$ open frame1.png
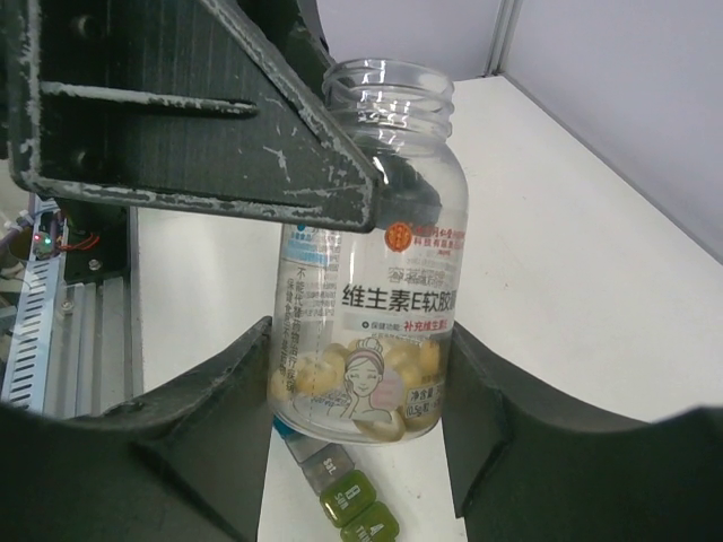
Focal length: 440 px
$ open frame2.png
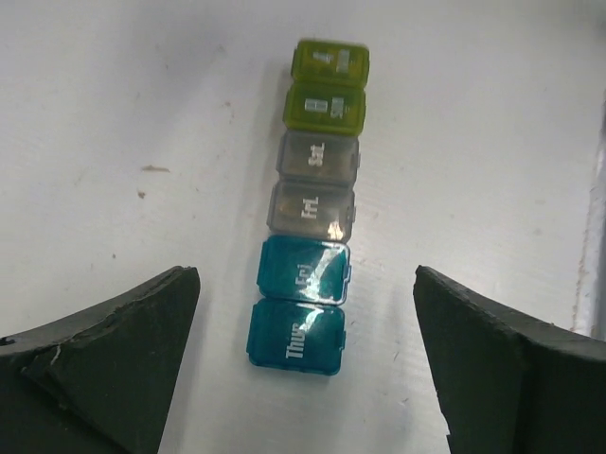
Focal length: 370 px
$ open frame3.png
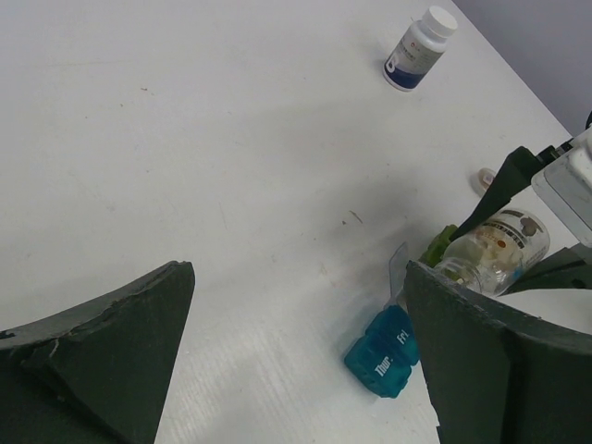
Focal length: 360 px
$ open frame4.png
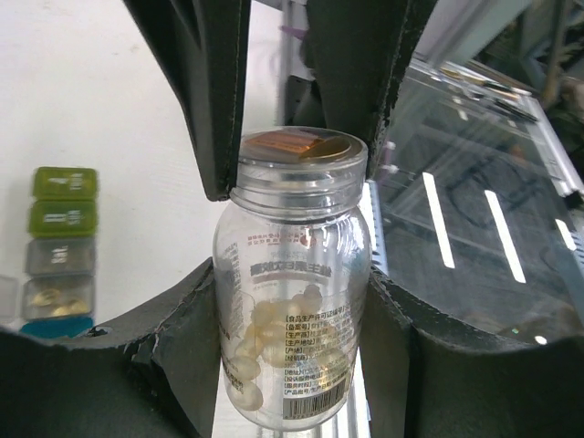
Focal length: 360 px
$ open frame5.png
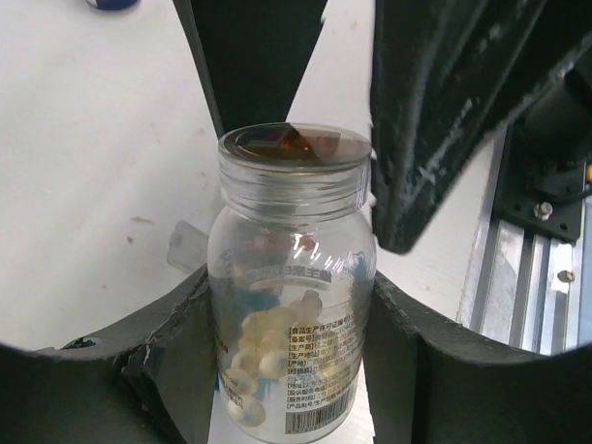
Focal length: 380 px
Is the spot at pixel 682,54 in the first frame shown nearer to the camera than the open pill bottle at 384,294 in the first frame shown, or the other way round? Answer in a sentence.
The closer one is the open pill bottle at 384,294 in the first frame shown.
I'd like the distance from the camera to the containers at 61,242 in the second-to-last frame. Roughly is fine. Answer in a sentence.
Its depth is about 238 mm.
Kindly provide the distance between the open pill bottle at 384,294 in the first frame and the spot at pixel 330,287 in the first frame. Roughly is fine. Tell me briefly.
Close to 13 mm.
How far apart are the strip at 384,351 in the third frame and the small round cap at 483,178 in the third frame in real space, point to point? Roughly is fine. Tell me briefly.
Approximately 263 mm.
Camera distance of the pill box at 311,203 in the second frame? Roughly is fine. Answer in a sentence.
I'd say 177 mm.
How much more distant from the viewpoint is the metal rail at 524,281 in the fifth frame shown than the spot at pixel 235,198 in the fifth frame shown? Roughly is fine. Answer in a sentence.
The metal rail at 524,281 in the fifth frame shown is farther by 200 mm.
